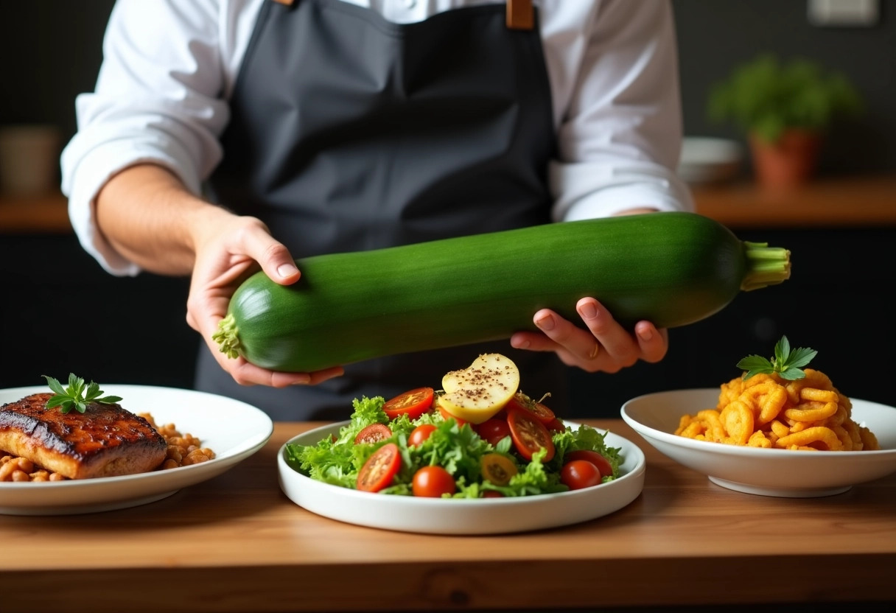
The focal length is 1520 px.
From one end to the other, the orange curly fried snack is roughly fourteen centimetres.
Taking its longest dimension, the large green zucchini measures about forty-six centimetres.
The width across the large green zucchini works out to eight centimetres.
